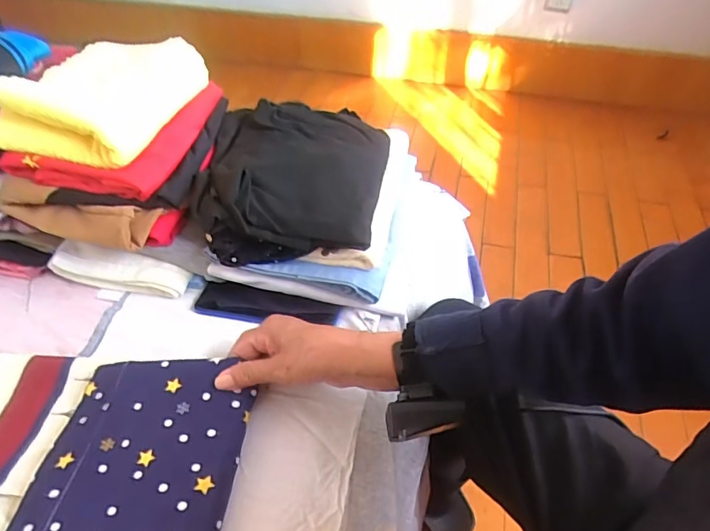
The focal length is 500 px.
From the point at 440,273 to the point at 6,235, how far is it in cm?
62.0

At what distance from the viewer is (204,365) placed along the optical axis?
474mm

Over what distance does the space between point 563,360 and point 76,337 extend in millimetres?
497

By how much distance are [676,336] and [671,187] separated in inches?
56.04

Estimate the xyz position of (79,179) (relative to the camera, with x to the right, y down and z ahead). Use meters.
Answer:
(-0.290, -0.087, 0.562)

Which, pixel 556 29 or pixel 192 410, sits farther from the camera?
pixel 556 29

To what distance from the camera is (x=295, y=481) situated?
434mm

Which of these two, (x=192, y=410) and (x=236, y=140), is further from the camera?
(x=236, y=140)

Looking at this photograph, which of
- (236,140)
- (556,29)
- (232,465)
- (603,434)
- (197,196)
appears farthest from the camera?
(556,29)

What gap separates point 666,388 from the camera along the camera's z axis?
0.346 m

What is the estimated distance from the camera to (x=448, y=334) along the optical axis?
40.7cm

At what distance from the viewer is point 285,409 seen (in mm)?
483

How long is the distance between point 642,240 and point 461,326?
122.7 centimetres

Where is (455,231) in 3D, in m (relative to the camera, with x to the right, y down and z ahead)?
(0.171, -0.055, 0.840)

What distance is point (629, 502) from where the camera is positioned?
1.386 ft

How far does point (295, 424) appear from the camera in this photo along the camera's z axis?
0.472m

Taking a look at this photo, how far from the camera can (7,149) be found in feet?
1.861

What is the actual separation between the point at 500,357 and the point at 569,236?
1073 mm

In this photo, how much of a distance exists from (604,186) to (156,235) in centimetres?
134.4

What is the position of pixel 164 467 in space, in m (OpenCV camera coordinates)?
(-0.155, 0.168, 0.410)

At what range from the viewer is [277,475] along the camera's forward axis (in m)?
0.436

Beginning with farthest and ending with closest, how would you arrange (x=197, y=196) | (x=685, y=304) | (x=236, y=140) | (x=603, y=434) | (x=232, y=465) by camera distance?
(x=236, y=140), (x=197, y=196), (x=603, y=434), (x=232, y=465), (x=685, y=304)

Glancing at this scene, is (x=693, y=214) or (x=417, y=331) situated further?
(x=693, y=214)
